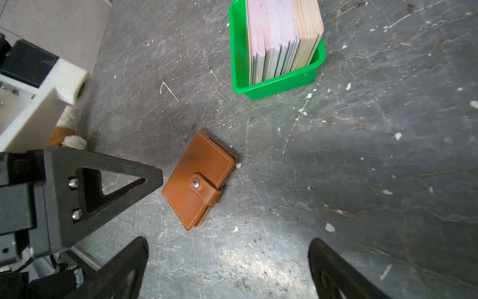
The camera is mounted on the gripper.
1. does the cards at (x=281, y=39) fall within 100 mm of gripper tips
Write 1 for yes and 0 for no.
0
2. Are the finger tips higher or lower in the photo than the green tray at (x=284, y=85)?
lower
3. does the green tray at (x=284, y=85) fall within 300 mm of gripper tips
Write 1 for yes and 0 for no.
1
